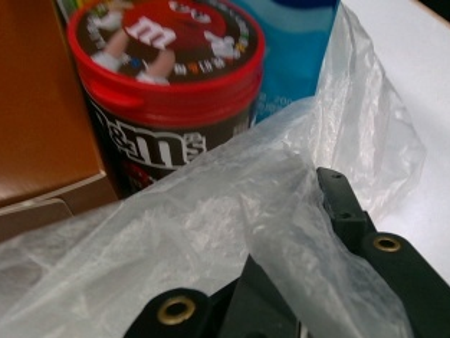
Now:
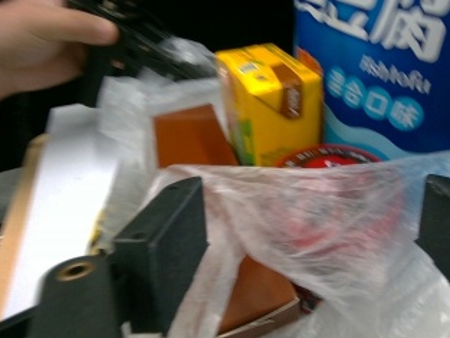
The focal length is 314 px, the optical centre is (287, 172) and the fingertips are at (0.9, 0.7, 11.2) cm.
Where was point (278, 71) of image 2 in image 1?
out of view
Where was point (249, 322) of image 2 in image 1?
[20, 202]
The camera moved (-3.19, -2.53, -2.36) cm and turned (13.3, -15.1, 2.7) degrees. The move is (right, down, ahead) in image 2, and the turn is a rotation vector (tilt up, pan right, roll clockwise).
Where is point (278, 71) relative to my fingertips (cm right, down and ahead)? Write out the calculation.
Same point in image 1: out of view, so can't triangulate
Estimated depth ≈ 16.7 cm
Right of the camera = (x - centre x) × depth / focal length = (278 - 287) × 16.7 / 314 = -0.5 cm
Down from the camera = (y - centre y) × depth / focal length = (71 - 172) × 16.7 / 314 = -5.4 cm
Offset = (right, down, depth) - fingertips = (-0.5, -5.4, 16.7) - (0.9, 0.7, 11.2) = (-1.4, -6.1, 5.5) cm
Between the fingers? no
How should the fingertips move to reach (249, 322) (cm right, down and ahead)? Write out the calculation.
Same point in image 1: (20, 202)
Lens distortion: small
With the camera's turn undone = (20, 202) rotated by (-13.3, 15.1, -2.7) degrees = (133, 277)
Parallax in x = 133 - 249 = -116 px
Pixels from centre = 133 - 287 = -154 px
Depth = (focal length × move right - pixels from centre × move ahead) / parallax = (314 × (-3.19) - (-154) × (-2.36)) / (-116) = (-1001.66 - 363.44) / (-116) = -1365.1 / (-116) = 11.8 cm
Right of the camera = (x - centre x) × depth / focal length = (249 - 287) × 11.8 / 314 = -1.4 cm
Down from the camera = (y - centre y) × depth / focal length = (322 - 172) × 11.8 / 314 = 5.6 cm
Offset = (right, down, depth) - fingertips = (-1.4, 5.6, 11.8) - (0.9, 0.7, 11.2) = (-2.3, 4.9, 0.6) cm
Between the fingers? no
